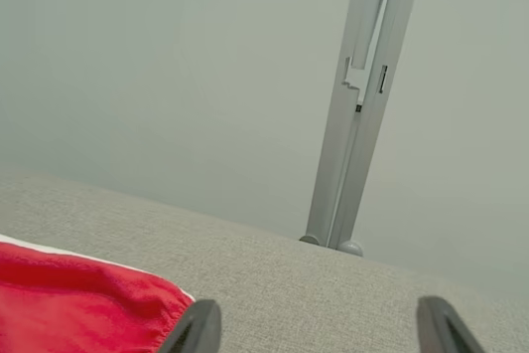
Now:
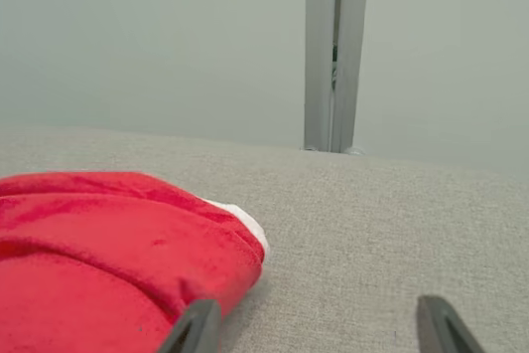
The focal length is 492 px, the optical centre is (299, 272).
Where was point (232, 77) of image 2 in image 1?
[249, 163]
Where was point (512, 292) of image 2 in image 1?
out of view
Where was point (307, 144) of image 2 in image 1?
[308, 236]
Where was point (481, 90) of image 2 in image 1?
[473, 213]
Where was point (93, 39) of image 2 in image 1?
[126, 107]
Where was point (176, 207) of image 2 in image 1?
hidden
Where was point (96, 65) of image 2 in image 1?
[124, 130]
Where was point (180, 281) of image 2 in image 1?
out of view
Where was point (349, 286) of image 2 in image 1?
out of view
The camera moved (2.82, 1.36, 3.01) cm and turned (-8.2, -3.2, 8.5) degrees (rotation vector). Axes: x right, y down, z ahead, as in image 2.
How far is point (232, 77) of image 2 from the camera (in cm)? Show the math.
In image 1: (249, 163)
Lens distortion: small
Corrected for the turn = (249, 163) rotated by (8.2, 3.2, -8.5) degrees = (254, 94)
Disparity in x = 254 - 232 = 22 px
Pixels from centre = 254 - 299 = -45 px
Depth = (focal length * move right - pixels from centre * move ahead) / disparity = (492 * 2.82 - (-45) * 3.01) / 22 = (1387.44 - (-135.45)) / 22 = 1522.89 / 22 = 69.2 cm
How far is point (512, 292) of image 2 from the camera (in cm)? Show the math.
In image 1: out of view, so can't triangulate
Depth ≈ 27.1 cm
